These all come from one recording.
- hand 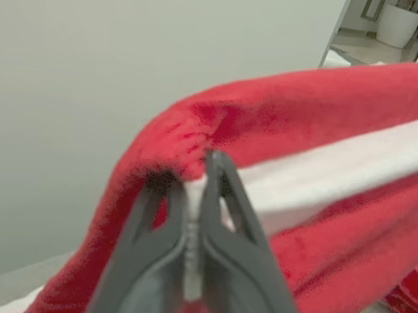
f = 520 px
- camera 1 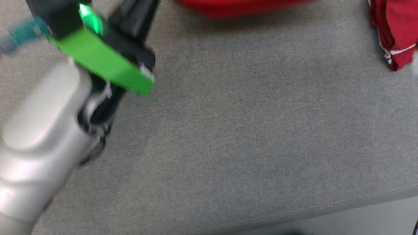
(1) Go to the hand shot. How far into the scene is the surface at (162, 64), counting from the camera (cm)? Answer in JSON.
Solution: {"result_cm": 74.5}
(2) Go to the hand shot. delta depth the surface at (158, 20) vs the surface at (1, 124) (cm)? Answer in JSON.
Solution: {"result_cm": 9.9}
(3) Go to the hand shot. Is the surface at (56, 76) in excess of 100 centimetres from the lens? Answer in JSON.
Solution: {"result": false}
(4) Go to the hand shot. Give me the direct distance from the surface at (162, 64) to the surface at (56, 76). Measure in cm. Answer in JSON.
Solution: {"result_cm": 18.0}
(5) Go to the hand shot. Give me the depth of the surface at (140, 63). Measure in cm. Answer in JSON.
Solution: {"result_cm": 71.0}
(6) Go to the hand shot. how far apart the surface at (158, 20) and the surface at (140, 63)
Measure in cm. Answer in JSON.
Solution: {"result_cm": 6.5}
